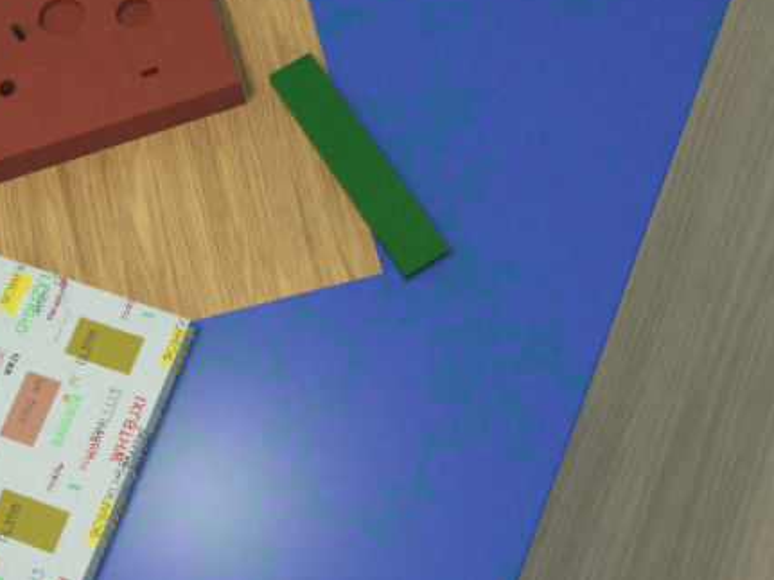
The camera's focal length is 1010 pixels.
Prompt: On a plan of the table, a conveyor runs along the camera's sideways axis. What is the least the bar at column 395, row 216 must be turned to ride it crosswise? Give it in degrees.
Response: 31°

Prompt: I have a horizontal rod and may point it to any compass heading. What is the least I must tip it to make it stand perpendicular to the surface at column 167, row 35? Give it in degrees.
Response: 90°

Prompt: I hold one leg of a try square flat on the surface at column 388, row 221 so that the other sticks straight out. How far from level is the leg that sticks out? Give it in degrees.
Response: 90°

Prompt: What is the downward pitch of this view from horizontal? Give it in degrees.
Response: 73°

